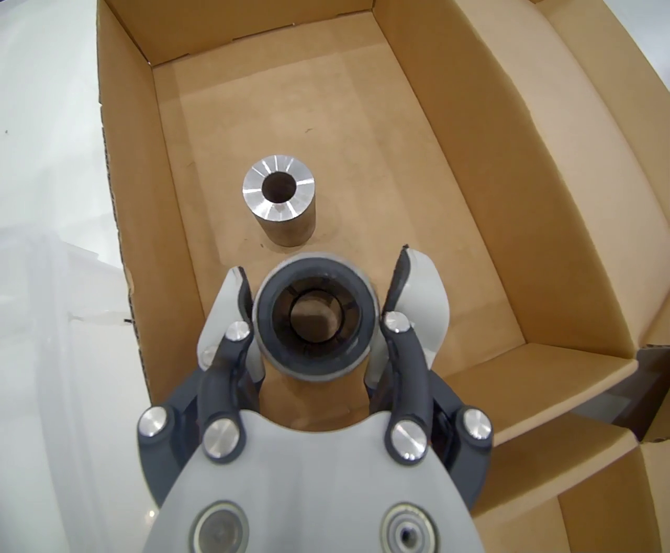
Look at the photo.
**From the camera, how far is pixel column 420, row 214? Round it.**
~18 centimetres

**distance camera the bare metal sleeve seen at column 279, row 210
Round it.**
~12 centimetres

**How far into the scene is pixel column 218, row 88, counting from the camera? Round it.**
~19 centimetres

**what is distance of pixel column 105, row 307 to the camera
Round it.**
~17 centimetres

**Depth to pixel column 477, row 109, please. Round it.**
~14 centimetres

